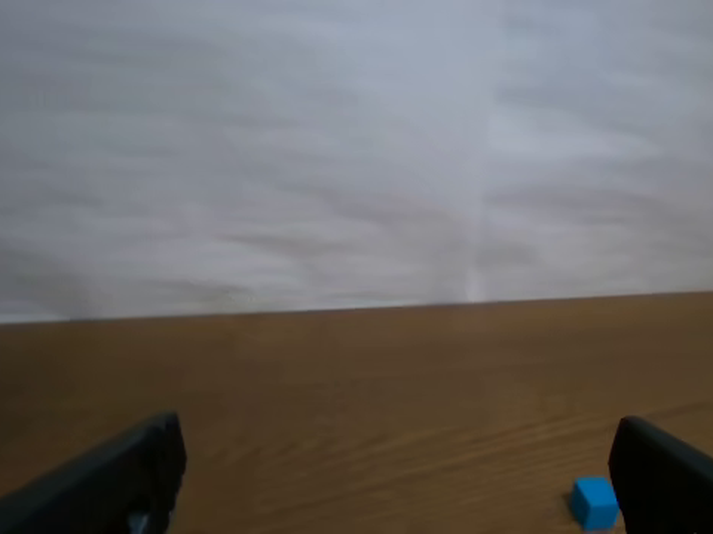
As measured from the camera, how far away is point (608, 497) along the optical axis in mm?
356

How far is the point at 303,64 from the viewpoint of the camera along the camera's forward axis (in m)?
0.563

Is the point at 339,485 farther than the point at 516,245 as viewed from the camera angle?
No

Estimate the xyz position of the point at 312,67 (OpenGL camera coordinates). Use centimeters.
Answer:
(-5.0, 23.3, -56.6)

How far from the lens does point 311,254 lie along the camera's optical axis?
664mm

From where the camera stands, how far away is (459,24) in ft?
1.844

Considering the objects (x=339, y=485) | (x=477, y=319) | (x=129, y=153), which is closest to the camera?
(x=339, y=485)

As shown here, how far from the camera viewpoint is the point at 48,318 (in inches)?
25.66

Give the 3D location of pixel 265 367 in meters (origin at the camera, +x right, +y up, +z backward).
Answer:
(-0.104, -0.116, -0.565)

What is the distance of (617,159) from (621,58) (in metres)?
0.133

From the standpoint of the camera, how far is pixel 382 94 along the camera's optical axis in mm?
587

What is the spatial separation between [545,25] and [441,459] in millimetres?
514

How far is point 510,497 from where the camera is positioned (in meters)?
0.389

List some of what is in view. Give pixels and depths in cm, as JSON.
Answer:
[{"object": "blue cube", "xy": [594, 502], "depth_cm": 35.2}, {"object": "pale wall", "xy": [403, 149], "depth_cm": 61.7}]

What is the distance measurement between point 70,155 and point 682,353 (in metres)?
0.792

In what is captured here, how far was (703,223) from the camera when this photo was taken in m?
0.710

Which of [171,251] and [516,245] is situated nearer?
[171,251]

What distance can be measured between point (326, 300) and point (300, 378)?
171mm
